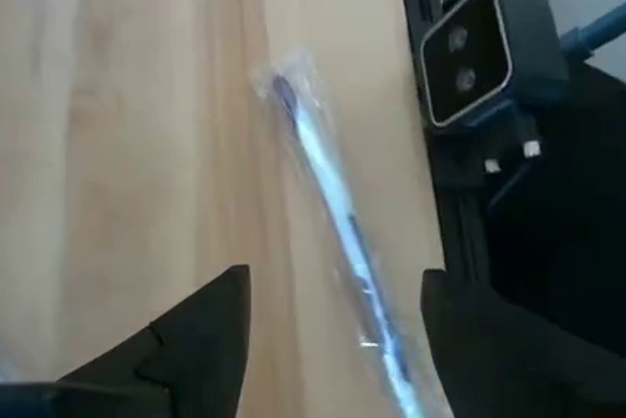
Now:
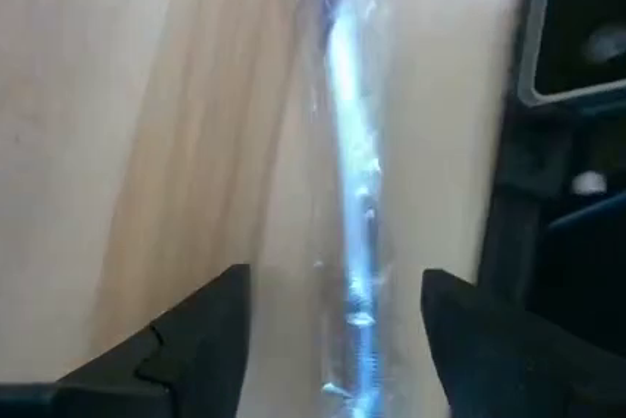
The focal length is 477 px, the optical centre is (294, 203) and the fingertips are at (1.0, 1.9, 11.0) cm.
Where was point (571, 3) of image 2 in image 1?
[439, 61]
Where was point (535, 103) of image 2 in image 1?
[438, 128]
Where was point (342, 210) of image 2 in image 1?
[335, 227]
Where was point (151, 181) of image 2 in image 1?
[213, 238]
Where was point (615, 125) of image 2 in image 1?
[490, 128]
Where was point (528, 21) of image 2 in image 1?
[419, 78]
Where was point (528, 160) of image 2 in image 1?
[452, 166]
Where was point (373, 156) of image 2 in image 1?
[343, 188]
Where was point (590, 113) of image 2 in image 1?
[474, 126]
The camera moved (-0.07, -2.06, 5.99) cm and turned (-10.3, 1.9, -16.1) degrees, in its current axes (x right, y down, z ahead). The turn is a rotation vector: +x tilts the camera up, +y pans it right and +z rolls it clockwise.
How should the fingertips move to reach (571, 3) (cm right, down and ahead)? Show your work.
In image 1: (439, 61)
Lens distortion: small
With the camera's turn undone = (439, 61) rotated by (10.3, -1.9, 16.1) degrees = (479, 12)
Shift in x = 479 - 571 = -92 px
Pixels from centre = 479 - 294 = 185 px
Depth = (focal length * move right - pixels from centre * move ahead) / shift = (477 * (-0.07) - 185 * 5.99) / (-92) = (-33.39 - 1108.15) / (-92) = -1141.54 / (-92) = 12.4 cm
Right of the camera = (x - centre x) * depth / focal length = (571 - 294) * 12.4 / 477 = 7.2 cm
Down from the camera = (y - centre y) * depth / focal length = (3 - 203) * 12.4 / 477 = -5.2 cm
From the fingertips = (right, down, depth) - fingertips = (7.2, -5.2, 12.4) - (1.0, 1.9, 11.0) = (6.2, -7.1, 1.4) cm
Between the fingers? no
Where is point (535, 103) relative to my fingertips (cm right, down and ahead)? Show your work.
In image 1: (438, 128)
Lens distortion: small
With the camera's turn undone = (438, 128) rotated by (10.3, -1.9, 16.1) degrees = (454, 82)
Shift in x = 454 - 535 = -81 px
Pixels from centre = 454 - 294 = 160 px
Depth = (focal length * move right - pixels from centre * move ahead) / shift = (477 * (-0.07) - 160 * 5.99) / (-81) = (-33.39 - 958.4) / (-81) = -991.79 / (-81) = 12.2 cm
Right of the camera = (x - centre x) * depth / focal length = (535 - 294) * 12.2 / 477 = 6.2 cm
Down from the camera = (y - centre y) * depth / focal length = (103 - 203) * 12.2 / 477 = -2.6 cm
From the fingertips = (right, down, depth) - fingertips = (6.2, -2.6, 12.2) - (1.0, 1.9, 11.0) = (5.2, -4.5, 1.2) cm
Between the fingers? no
